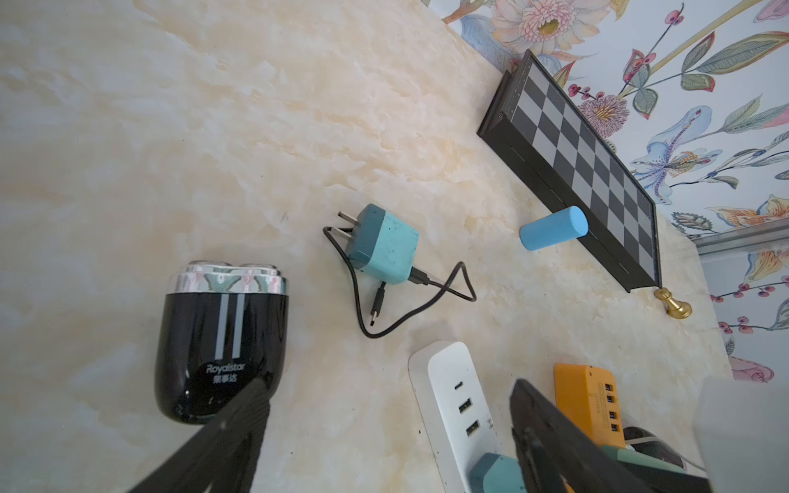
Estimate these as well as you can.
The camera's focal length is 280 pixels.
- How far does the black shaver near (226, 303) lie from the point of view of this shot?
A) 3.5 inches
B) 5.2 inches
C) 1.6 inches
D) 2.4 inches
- B
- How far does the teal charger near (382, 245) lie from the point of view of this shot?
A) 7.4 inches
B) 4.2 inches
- A
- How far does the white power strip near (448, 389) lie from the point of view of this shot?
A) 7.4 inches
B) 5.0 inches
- A
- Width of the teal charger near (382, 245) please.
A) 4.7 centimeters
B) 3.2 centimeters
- A
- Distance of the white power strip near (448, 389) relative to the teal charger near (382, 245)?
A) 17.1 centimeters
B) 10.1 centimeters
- B
